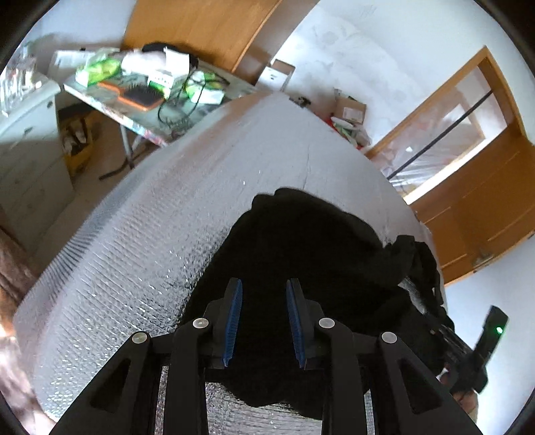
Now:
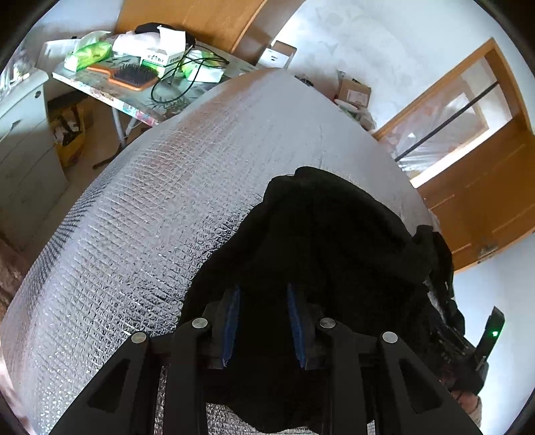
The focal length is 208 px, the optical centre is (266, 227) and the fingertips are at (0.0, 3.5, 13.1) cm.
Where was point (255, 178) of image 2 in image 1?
[246, 196]
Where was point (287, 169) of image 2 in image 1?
[272, 189]
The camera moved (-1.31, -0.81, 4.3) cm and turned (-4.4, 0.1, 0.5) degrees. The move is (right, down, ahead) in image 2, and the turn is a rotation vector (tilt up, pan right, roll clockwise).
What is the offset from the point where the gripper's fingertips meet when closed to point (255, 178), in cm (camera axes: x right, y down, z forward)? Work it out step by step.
Match in image 1: (246, 196)
Lens distortion: small
With the camera's turn undone = (246, 196) rotated by (4.4, -0.1, -0.5) degrees = (245, 180)
Parallax in x = 245 - 255 = -10 px
Pixels from centre = 245 - 266 = -21 px
Depth = (focal length * move right - pixels from centre * move ahead) / parallax = (208 * (-1.31) - (-21) * 4.3) / (-10) = (-272.48 - (-90.3)) / (-10) = -182.18 / (-10) = 18.2 cm
Right of the camera = (x - centre x) * depth / focal length = (255 - 266) * 18.2 / 208 = -1.0 cm
Down from the camera = (y - centre y) * depth / focal length = (178 - 227) * 18.2 / 208 = -4.3 cm
From the fingertips = (right, down, depth) - fingertips = (-1.0, -4.3, 18.2) - (0.0, 3.5, 13.1) = (-1.0, -7.8, 5.1) cm
Between the fingers? no
